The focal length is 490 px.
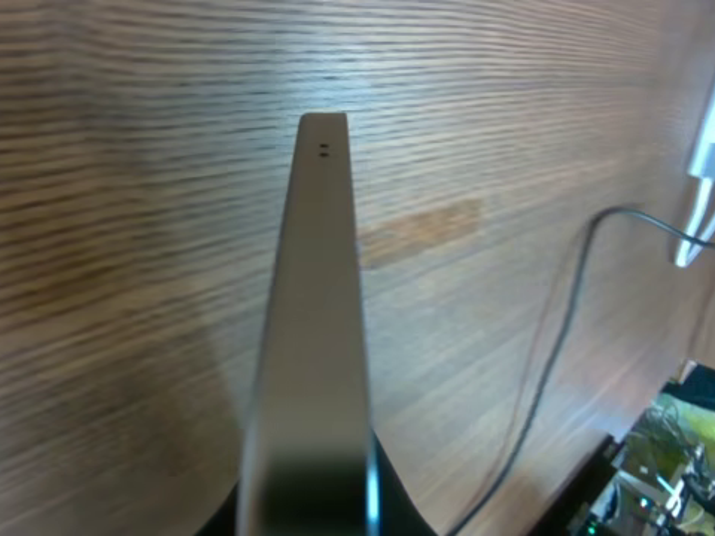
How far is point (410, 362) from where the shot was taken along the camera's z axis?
0.206 m

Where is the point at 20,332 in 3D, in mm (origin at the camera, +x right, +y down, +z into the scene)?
(-69, 13, 93)

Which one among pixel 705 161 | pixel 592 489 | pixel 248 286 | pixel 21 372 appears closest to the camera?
pixel 21 372

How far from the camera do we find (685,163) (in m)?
0.430

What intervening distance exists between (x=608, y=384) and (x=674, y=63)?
306 millimetres

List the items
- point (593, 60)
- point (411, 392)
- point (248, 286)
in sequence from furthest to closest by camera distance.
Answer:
point (593, 60) > point (411, 392) > point (248, 286)

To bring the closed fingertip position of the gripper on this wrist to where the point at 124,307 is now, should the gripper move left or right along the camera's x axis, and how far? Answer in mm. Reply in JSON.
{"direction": "left", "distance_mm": 46}

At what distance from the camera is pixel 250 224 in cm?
12.6

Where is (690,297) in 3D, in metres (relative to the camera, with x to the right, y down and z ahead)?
(0.446, 0.039, 0.675)

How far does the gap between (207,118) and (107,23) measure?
27 millimetres

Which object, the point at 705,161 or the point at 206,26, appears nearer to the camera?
the point at 206,26

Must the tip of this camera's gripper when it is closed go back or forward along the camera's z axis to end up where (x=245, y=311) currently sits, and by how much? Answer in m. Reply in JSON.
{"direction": "forward", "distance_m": 0.039}

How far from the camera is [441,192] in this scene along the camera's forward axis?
0.183 m

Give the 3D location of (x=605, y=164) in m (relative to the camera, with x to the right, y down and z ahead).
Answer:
(0.146, -0.061, 0.295)

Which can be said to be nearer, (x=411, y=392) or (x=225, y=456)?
(x=225, y=456)

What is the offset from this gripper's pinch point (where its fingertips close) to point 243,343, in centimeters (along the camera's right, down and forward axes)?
(-2.5, -1.2, 4.2)

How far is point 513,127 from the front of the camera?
0.673 ft

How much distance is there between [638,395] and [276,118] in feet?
2.199

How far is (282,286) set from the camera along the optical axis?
2.89 inches

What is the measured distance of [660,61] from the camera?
30.7 cm

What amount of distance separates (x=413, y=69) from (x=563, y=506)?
50.7cm

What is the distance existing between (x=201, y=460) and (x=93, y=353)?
0.171 ft

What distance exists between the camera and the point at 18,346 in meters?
0.094

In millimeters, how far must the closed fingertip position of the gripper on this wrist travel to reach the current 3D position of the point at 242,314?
50

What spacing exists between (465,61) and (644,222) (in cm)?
29.7

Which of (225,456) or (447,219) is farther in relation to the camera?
(447,219)

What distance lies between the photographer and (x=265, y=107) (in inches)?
4.66
